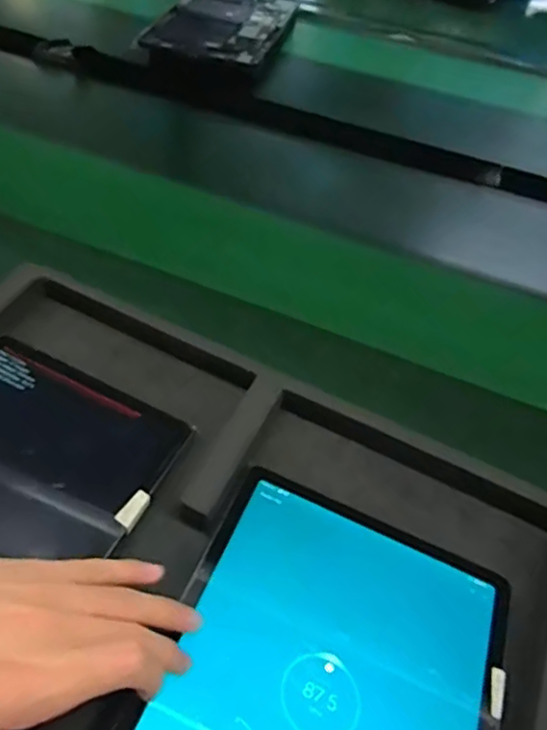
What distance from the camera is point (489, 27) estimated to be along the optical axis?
3.579 feet

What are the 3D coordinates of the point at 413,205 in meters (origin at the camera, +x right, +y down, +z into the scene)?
(0.161, -0.187, 0.716)

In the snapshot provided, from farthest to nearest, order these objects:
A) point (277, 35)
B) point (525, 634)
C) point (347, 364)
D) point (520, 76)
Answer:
1. point (520, 76)
2. point (277, 35)
3. point (347, 364)
4. point (525, 634)

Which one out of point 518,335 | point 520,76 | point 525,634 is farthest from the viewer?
point 520,76

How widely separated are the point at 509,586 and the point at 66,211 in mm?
540

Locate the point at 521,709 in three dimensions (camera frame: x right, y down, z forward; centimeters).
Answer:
(12.1, 16.9, 32.8)

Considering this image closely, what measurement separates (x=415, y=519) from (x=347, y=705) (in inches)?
4.71

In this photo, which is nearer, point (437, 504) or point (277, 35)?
point (437, 504)

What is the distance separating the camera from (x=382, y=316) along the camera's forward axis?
0.547m

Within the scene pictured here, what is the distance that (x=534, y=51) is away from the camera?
1122mm

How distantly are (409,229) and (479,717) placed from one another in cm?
52.1

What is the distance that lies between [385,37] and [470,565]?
0.873 metres

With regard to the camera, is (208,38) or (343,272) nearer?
(343,272)

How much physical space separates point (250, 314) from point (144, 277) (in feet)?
0.329

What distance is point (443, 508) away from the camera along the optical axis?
40.6cm

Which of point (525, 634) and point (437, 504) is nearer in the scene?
point (525, 634)

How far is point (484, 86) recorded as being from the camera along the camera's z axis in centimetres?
94.3

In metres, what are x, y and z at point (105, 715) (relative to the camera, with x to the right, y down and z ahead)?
(-0.080, 0.163, 0.291)

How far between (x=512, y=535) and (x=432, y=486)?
0.053m

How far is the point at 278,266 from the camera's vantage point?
579 millimetres

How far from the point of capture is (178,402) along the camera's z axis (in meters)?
0.433

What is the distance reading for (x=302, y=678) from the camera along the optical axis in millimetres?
320

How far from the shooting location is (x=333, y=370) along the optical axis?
487 millimetres
